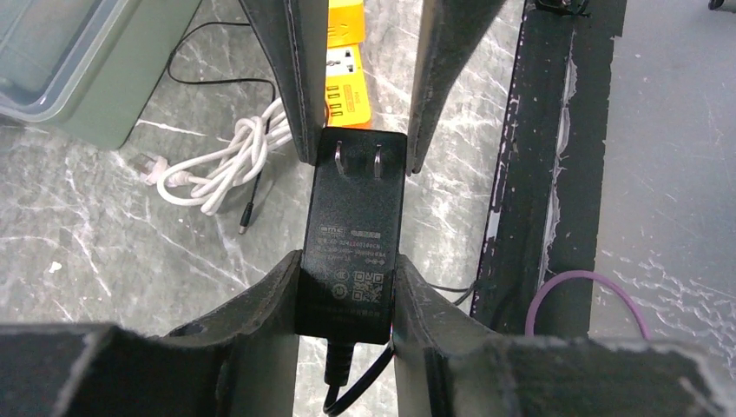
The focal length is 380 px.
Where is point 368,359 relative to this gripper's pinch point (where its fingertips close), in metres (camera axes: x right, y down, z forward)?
(0.007, 0.131, 0.224)

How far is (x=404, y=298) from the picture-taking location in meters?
0.10

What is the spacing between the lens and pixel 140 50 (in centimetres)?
39.0

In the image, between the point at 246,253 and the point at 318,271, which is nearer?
the point at 318,271

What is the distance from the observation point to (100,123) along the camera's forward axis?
1.226ft

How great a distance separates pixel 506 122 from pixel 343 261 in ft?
1.24

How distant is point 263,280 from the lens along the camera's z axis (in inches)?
4.15

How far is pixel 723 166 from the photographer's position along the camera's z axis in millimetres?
425

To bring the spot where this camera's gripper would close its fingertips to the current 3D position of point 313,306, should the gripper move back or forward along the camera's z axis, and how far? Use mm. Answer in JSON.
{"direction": "back", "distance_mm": 26}

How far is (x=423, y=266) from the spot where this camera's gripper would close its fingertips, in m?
0.26

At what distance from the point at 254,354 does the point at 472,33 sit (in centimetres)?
8.4

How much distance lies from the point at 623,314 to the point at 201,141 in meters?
0.49

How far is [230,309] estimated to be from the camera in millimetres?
85

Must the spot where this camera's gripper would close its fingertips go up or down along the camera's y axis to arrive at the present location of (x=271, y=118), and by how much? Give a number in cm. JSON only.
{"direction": "up", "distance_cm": 11.6}

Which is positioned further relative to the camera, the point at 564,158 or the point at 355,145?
the point at 564,158

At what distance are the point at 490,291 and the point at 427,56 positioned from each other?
340 mm

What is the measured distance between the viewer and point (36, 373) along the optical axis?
1.24 inches

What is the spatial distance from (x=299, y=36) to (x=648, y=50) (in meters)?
0.54

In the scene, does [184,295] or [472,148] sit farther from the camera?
[472,148]

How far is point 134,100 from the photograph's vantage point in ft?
1.35

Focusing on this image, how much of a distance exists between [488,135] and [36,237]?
1.677 feet

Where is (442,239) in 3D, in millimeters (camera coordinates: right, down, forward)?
(81, 31, 404)

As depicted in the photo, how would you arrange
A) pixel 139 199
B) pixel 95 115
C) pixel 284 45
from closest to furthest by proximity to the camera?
1. pixel 284 45
2. pixel 95 115
3. pixel 139 199

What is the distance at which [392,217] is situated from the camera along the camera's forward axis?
12.8 centimetres

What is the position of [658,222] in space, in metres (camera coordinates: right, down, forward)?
(0.320, 0.013, 0.407)

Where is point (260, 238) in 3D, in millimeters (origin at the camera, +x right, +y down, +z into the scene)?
(-114, 30, 401)

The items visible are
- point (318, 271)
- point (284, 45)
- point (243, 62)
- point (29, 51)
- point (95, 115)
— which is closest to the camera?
point (284, 45)
